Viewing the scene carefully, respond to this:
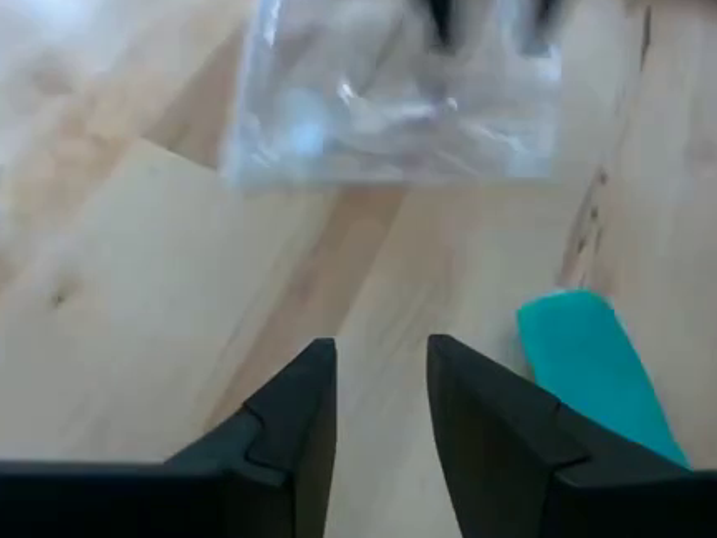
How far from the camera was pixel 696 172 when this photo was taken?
1.027 ft

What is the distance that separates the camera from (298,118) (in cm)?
28.6

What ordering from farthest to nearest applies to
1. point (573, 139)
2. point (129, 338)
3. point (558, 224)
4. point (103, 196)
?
1. point (573, 139)
2. point (558, 224)
3. point (103, 196)
4. point (129, 338)

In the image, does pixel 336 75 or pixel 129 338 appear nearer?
pixel 129 338

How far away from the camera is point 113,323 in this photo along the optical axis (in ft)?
0.710

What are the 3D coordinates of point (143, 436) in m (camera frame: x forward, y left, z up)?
(0.198, 0.082, -0.063)

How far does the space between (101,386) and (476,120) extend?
0.770ft

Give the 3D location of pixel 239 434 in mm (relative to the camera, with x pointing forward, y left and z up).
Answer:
(65, 15, -20)

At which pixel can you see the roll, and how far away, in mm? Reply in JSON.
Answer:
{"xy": [595, 371], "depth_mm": 215}

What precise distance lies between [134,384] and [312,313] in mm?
78

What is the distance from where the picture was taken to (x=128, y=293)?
224mm

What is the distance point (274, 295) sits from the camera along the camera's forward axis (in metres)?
0.235

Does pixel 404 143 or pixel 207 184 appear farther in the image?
pixel 404 143

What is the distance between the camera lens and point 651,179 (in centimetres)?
30.5

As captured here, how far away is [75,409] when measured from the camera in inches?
7.81

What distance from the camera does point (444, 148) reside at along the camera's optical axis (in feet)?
0.960

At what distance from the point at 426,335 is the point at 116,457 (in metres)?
0.134

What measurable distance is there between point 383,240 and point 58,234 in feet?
0.486
